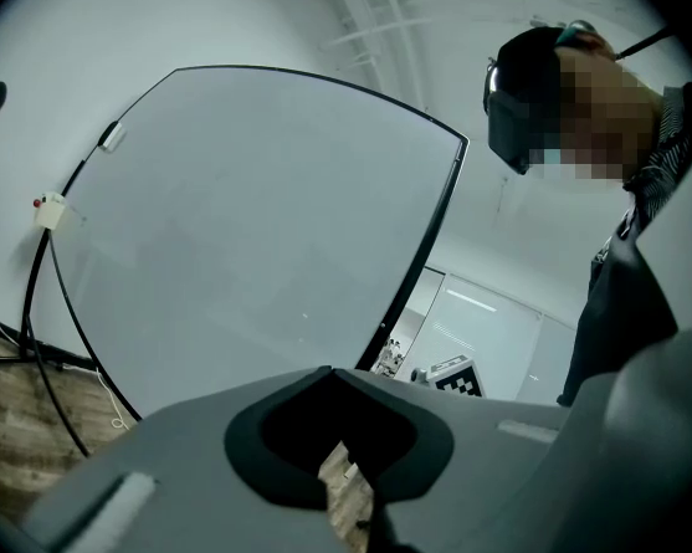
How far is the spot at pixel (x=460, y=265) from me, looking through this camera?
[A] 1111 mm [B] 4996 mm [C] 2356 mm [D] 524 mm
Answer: [C]
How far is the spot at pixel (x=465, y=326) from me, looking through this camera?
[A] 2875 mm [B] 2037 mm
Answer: [B]
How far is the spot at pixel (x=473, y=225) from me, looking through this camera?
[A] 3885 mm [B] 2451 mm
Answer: [B]
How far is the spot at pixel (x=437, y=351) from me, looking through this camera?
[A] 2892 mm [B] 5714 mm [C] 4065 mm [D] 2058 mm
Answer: [D]
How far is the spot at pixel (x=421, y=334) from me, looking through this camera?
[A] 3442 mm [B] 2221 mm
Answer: [B]
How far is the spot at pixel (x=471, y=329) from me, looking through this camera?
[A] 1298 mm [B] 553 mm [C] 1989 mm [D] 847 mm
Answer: [C]
